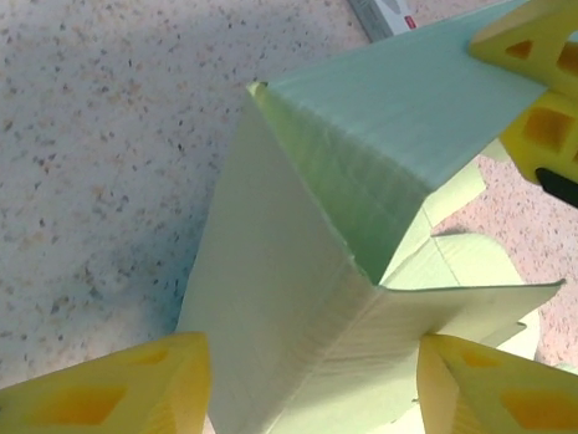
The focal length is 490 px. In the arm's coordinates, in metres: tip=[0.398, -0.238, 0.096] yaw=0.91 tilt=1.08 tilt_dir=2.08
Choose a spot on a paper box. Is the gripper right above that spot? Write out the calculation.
Paper box: at (320, 281)
Going straight down, the gripper lands at: (313, 358)
Gap right in the picture ≈ -0.009 m
Gap up in the picture ≈ 0.010 m
Picture right, in the arm's axes = (cos(yaw), sin(yaw)) = (cos(0.91), sin(0.91)) = (0.614, 0.790)
Picture up, in the arm's axes = (-sin(yaw), cos(yaw)) = (-0.790, 0.614)
Move = gap right × picture right + gap up × picture up = -0.009 × (0.614, 0.790) + 0.010 × (-0.790, 0.614) = (-0.013, -0.001) m
Goal = tip + move = (0.398, -0.238) + (-0.013, -0.001) = (0.385, -0.239) m
Distance to move = √((-0.013)² + (-0.001)²) = 0.013 m
Lined up (within 0.02 m)? 0.013 < 0.02, so yes
